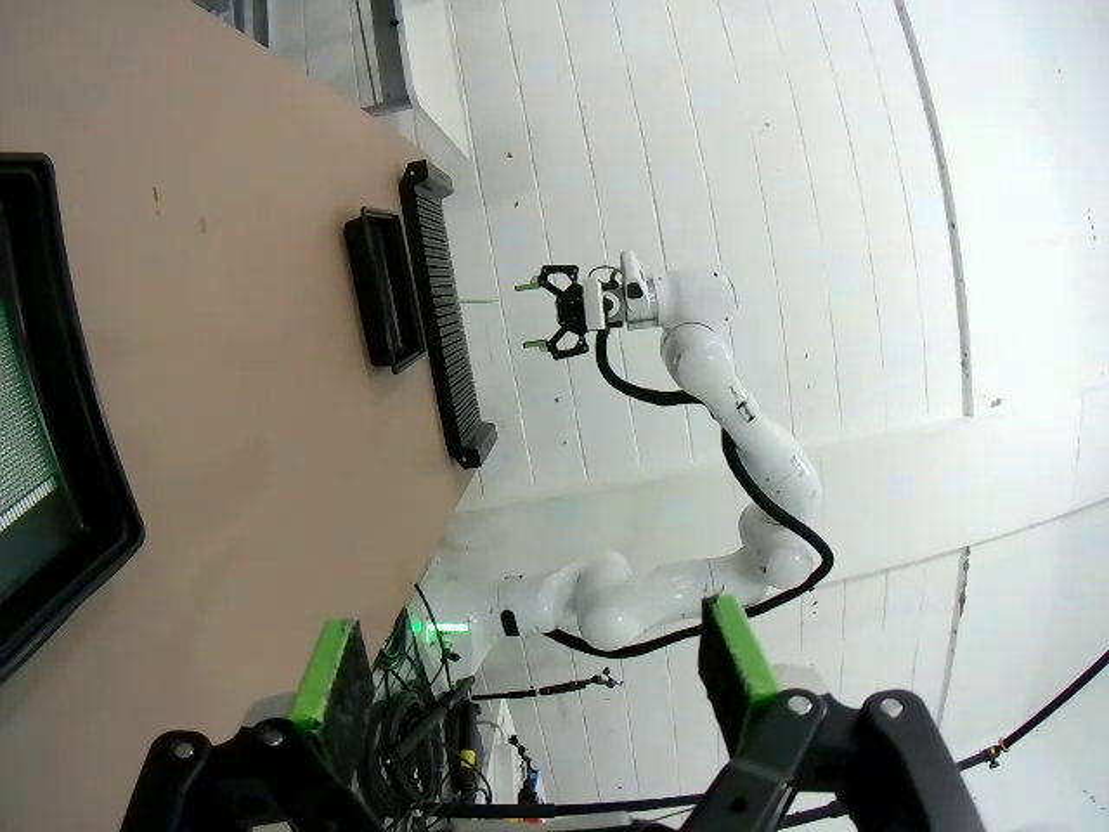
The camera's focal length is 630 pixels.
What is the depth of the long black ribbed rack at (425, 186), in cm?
97.7
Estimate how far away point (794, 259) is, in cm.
202.0
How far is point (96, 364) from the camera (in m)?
0.264
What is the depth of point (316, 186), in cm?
57.1
